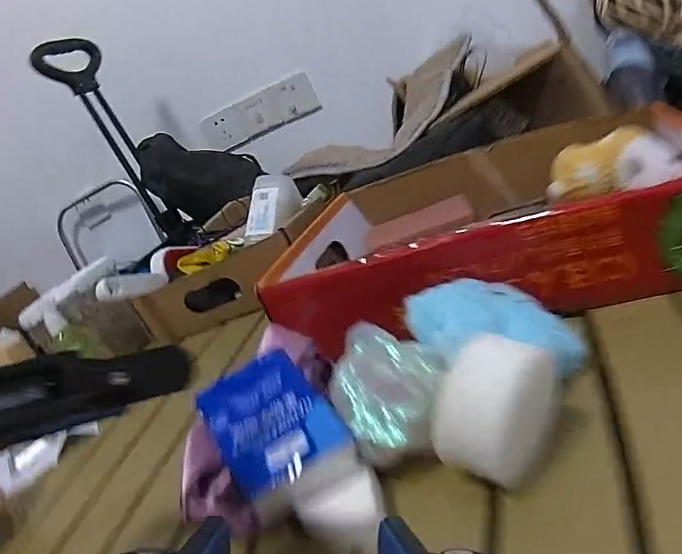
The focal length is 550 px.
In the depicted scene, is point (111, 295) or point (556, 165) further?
point (111, 295)

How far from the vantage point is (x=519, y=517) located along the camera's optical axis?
0.642ft

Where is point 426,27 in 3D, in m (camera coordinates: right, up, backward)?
(0.166, 0.488, -0.979)

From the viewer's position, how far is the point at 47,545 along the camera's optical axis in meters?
0.321

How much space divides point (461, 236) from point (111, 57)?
1113 millimetres

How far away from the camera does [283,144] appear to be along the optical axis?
114.3 centimetres

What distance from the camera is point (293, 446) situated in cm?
22.4

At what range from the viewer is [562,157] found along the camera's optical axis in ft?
1.471

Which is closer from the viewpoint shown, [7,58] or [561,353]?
[561,353]

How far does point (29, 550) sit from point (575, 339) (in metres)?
0.393

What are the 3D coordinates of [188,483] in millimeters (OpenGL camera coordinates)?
(-74, -98, -243)

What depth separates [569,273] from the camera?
0.987 feet

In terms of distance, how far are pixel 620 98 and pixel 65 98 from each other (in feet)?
3.845

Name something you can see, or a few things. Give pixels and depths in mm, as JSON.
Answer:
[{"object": "box", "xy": [525, 265], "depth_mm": 308}, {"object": "white sponge", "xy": [495, 413], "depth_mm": 200}, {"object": "blue pack", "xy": [266, 420], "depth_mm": 237}]

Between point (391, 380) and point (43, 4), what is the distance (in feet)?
4.372

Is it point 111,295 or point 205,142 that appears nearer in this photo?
point 111,295

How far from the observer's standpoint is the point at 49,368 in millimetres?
159

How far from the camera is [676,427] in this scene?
19.9 centimetres
